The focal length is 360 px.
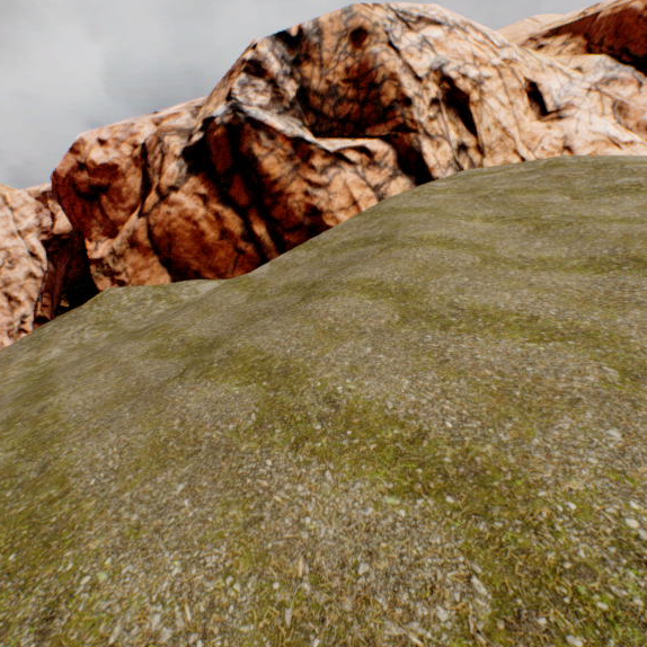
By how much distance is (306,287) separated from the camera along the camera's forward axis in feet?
31.8

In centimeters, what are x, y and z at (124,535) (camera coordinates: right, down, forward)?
(-187, 200, 344)

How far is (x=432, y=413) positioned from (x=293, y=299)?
222 inches

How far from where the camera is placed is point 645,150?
23.5 m

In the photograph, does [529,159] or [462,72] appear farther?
[529,159]

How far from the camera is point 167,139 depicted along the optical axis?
847 inches

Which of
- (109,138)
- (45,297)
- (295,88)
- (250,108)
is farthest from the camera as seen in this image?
(45,297)

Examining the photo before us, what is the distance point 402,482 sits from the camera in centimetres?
324

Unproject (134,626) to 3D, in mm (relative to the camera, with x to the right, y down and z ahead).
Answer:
(-1316, 2111, 2554)

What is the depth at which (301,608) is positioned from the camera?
97.8 inches

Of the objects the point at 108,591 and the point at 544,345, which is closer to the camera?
the point at 108,591

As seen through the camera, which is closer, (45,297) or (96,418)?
(96,418)

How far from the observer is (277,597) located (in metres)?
2.56

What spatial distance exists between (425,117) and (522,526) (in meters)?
20.9

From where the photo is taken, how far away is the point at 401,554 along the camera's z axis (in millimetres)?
2655

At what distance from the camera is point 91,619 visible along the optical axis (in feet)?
8.90

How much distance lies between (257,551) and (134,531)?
139 centimetres

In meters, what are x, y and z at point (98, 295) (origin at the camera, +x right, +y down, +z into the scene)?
(-13.89, -1.72, 22.51)

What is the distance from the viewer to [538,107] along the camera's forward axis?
2545 cm

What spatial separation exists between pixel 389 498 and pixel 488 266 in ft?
20.2

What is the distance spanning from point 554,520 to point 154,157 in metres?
25.8

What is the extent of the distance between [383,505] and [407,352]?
8.56 feet

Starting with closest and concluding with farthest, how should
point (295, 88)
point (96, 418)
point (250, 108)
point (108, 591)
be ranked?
point (108, 591), point (96, 418), point (250, 108), point (295, 88)
